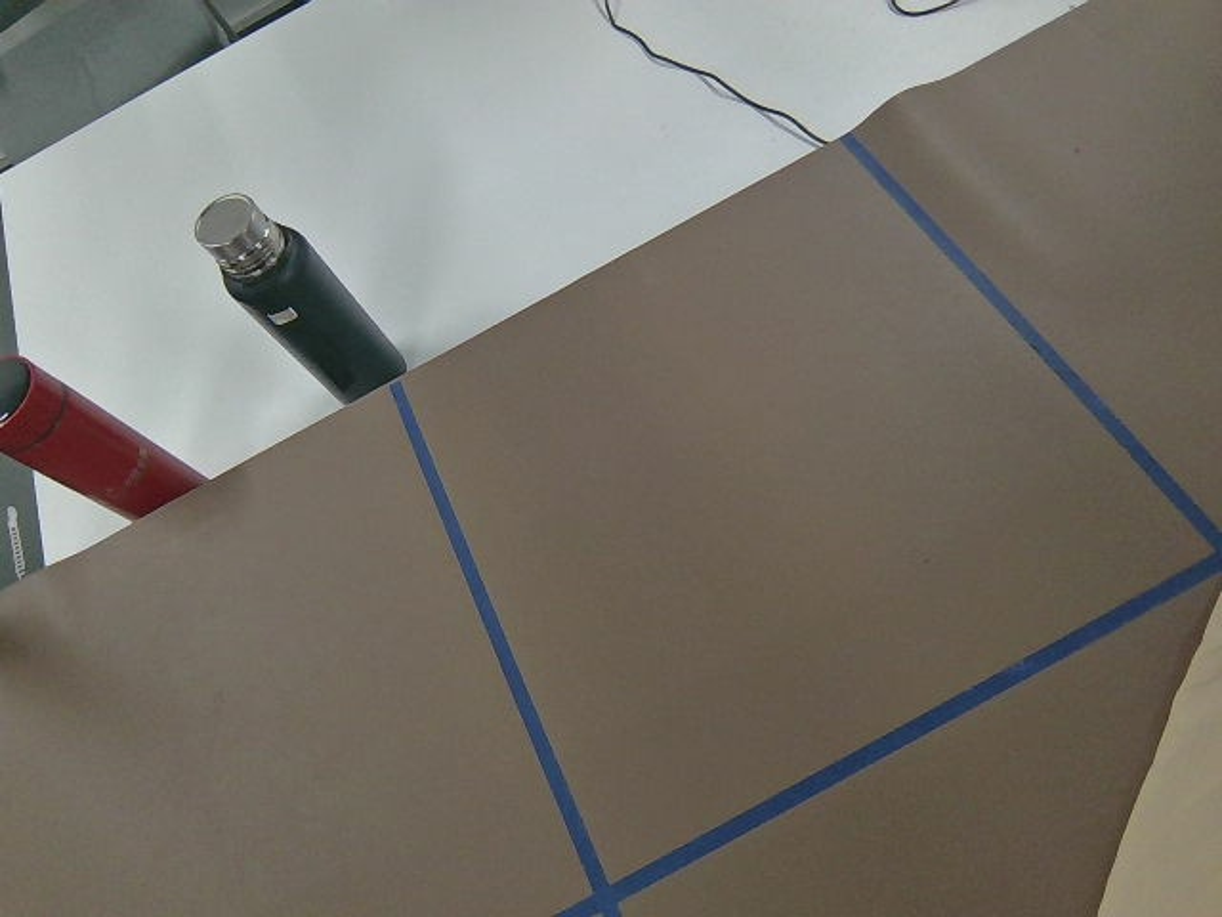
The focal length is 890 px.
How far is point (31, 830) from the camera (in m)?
0.60
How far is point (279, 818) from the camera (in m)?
0.56
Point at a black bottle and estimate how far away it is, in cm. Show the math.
Location: (273, 272)
Opposite edges: (267, 327), (327, 266)
Span in the image = sqrt((327 - 267)**2 + (327 - 266)**2) = 86 px
Real span ~ 6.6 cm
Distance from the camera = focal length * real span / span in the image = 890 * 6.6 / 86 = 68.3 cm
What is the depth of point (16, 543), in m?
0.83
